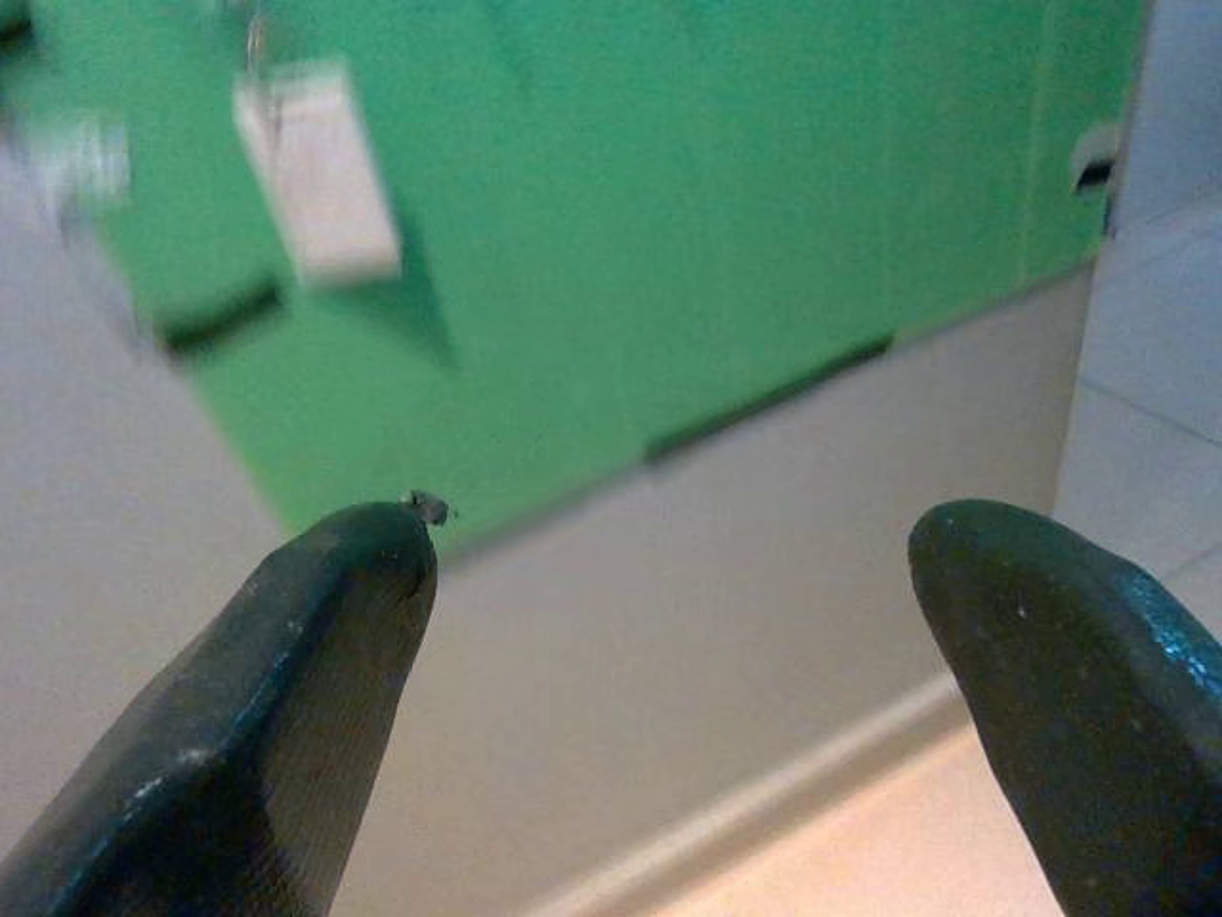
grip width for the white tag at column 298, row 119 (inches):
1.8
